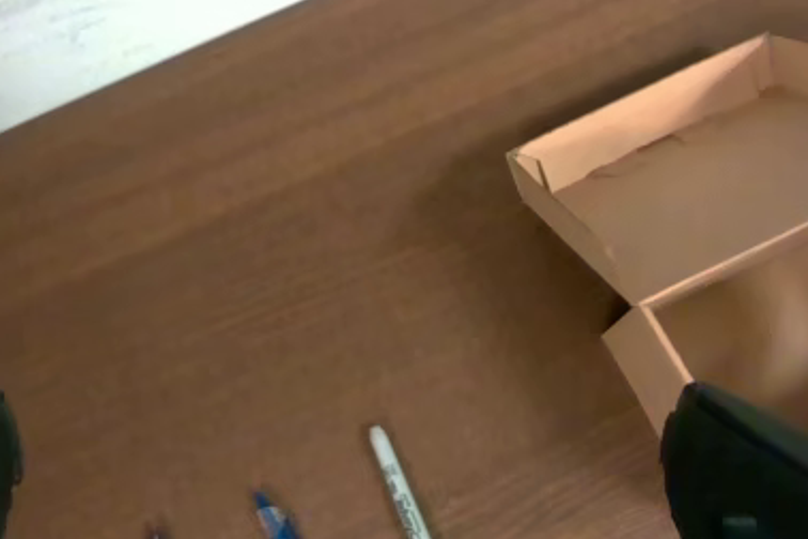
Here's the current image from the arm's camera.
Compared with the fingertips, the blue pen seen at (272, 520) sits off to the side by 1.9in to the left.
To line the gripper up with the marker seen at (405, 505) in its own frame, it must move 11.7in down.
For the fingers to line up with the marker seen at (405, 505), the hand should shift 1.4in to the right.
To be level with the marker seen at (405, 505), the gripper must still advance 8.8in.
As shown by the wrist cam, the gripper reaches the blue pen seen at (272, 520) in aim by moving down.
